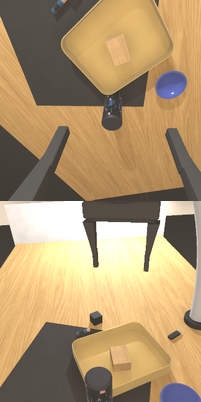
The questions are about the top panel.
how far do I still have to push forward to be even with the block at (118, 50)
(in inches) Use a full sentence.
The axial distance from the jaws to the block at (118, 50) is 10.2in.
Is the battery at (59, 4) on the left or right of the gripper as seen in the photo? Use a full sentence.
With respect to the fingers, the battery at (59, 4) is located on the left.
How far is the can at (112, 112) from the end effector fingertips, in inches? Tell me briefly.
Straight-line range from the fingertips to the can at (112, 112): 8.3in.
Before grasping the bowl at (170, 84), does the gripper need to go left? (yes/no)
No
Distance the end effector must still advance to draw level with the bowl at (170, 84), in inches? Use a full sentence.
Depth-wise, along the approach, the bowl at (170, 84) lies in front of the fingers by 11.4in.
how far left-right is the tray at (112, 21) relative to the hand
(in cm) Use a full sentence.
Compared with the fingertips, the tray at (112, 21) sits off to the side by 1.6cm left.
